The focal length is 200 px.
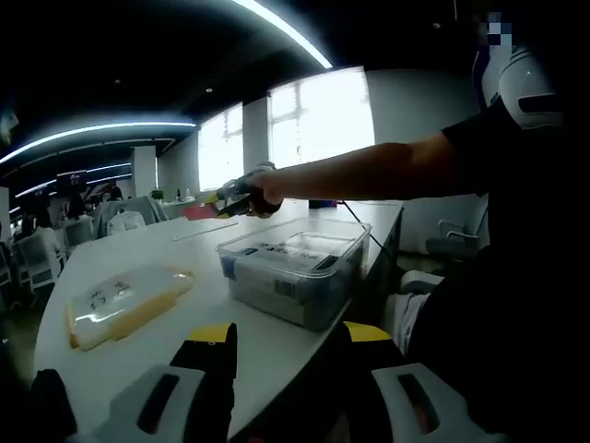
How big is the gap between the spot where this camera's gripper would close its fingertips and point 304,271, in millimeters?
65

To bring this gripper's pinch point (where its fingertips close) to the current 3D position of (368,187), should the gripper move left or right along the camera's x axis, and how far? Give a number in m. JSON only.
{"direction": "right", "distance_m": 0.122}

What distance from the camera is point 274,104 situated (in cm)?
278.4

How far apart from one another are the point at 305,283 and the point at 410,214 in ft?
8.048

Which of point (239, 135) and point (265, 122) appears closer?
point (265, 122)

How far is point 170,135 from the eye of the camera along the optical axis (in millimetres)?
4121

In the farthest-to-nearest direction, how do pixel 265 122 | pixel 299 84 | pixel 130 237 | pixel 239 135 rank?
pixel 239 135
pixel 265 122
pixel 299 84
pixel 130 237

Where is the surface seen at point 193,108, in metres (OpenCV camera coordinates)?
(-2.151, -2.705, 3.170)

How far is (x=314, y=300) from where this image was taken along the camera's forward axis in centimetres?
17.9

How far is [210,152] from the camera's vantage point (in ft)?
12.652

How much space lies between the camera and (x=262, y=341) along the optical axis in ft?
0.571

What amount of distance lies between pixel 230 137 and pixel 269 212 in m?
3.743

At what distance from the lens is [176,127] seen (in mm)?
3813

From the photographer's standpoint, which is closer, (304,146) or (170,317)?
(170,317)

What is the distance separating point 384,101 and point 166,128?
4876 mm

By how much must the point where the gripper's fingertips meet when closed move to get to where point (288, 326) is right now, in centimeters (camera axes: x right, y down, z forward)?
(-0.3, 5.0, 7.3)

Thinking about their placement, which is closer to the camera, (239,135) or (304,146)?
(304,146)

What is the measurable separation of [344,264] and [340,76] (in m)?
3.038

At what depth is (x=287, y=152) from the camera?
9.560ft

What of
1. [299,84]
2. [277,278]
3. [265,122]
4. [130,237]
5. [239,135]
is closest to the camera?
[277,278]

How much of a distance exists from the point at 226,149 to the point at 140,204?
295.3cm

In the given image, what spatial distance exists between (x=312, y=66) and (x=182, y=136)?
3.934 metres

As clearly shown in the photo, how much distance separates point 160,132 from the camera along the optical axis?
12.512 feet

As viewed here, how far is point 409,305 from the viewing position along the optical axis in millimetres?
319

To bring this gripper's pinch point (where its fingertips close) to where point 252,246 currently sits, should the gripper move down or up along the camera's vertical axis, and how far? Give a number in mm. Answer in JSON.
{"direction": "up", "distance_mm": 31}

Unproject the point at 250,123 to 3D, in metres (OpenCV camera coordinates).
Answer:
(-0.764, -1.986, 3.051)

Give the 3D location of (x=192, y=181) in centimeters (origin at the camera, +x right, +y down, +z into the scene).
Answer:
(-254.6, -132.8, 435.6)
